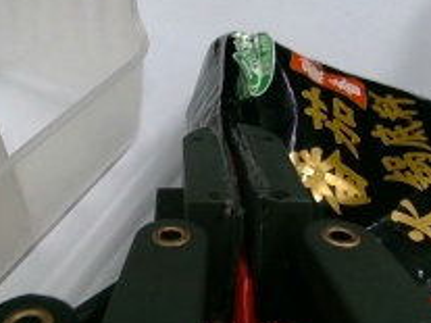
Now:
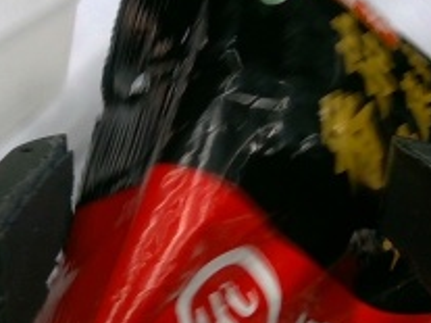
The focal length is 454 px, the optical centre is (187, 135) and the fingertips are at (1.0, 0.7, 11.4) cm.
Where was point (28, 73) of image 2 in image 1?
[107, 126]
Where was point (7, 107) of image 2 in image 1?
[91, 158]
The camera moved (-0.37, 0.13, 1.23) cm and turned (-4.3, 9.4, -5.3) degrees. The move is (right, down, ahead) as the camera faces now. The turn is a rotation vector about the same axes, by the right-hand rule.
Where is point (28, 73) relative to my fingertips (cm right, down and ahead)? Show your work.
Same point in image 1: (107, 126)
Lens distortion: small
With the camera's turn undone = (107, 126) rotated by (4.3, -9.4, 5.3) degrees = (30, 79)
Disparity in y = 79 - 73 = 6 px, too small to triangulate
Depth by eye ~ 16.3 cm
Right of the camera = (x - centre x) * depth / focal length = (28 - 187) * 16.3 / 454 = -5.7 cm
Down from the camera = (y - centre y) * depth / focal length = (73 - 135) * 16.3 / 454 = -2.2 cm
Offset = (right, down, depth) - fingertips = (-5.7, -2.2, 16.3) - (1.0, 0.7, 11.4) = (-6.7, -2.9, 4.9) cm
Between the fingers? no
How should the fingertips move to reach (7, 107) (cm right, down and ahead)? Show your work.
Same point in image 1: (91, 158)
Lens distortion: small
With the camera's turn undone = (91, 158) rotated by (4.3, -9.4, 5.3) degrees = (10, 111)
Disparity in y = 111 - 107 = 4 px, too small to triangulate
Depth by eye ~ 16.3 cm
Right of the camera = (x - centre x) * depth / focal length = (7 - 187) * 16.3 / 454 = -6.5 cm
Down from the camera = (y - centre y) * depth / focal length = (107 - 135) * 16.3 / 454 = -1.0 cm
Offset = (right, down, depth) - fingertips = (-6.5, -1.0, 16.3) - (1.0, 0.7, 11.4) = (-7.5, -1.7, 4.9) cm
Between the fingers? no
